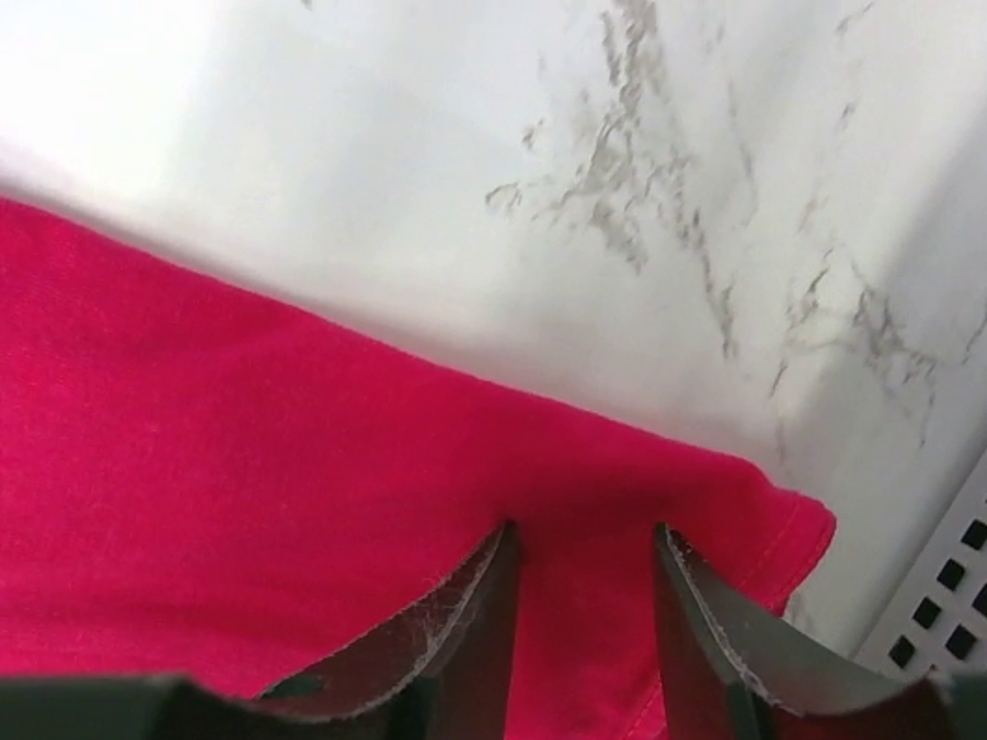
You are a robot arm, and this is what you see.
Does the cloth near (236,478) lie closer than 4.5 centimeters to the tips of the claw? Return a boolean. false
